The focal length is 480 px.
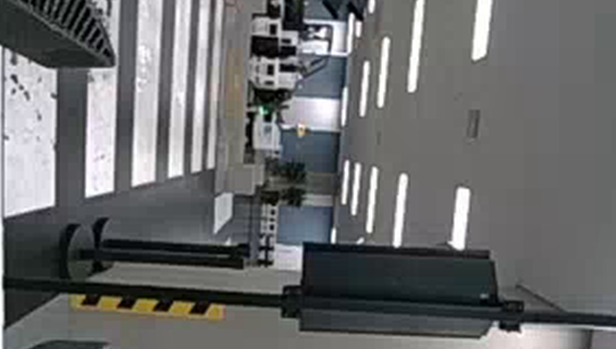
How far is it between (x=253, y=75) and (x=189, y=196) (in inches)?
195.75

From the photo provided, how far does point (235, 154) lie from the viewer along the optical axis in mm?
7389

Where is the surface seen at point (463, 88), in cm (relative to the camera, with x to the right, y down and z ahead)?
(153.6, -84.3, 483.5)

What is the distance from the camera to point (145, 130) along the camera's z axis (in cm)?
351.7

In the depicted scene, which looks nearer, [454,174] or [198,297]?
[198,297]

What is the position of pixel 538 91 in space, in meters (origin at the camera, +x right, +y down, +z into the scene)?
(1.574, -0.568, 3.354)

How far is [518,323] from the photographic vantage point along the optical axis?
5.463 feet

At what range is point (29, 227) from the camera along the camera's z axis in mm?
1977

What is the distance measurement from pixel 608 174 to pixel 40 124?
9.089ft

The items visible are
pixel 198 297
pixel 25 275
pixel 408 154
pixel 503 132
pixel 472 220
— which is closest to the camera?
pixel 198 297

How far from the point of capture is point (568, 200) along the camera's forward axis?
9.294 ft

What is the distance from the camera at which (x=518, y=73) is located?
3.69 m

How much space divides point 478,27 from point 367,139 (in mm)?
5050

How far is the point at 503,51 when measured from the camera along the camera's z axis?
13.114 feet

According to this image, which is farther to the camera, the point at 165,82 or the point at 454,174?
the point at 454,174

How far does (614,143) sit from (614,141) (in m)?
0.01

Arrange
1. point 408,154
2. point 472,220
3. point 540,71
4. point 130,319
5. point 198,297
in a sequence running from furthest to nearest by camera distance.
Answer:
point 408,154 > point 472,220 > point 540,71 > point 130,319 > point 198,297

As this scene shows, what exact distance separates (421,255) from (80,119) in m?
1.82

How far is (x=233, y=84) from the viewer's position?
725.7 centimetres

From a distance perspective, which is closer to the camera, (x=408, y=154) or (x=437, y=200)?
(x=437, y=200)

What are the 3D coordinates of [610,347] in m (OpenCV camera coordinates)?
(1.486, 0.855, 2.331)

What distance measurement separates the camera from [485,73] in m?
4.33

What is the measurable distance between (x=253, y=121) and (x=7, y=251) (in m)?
7.92
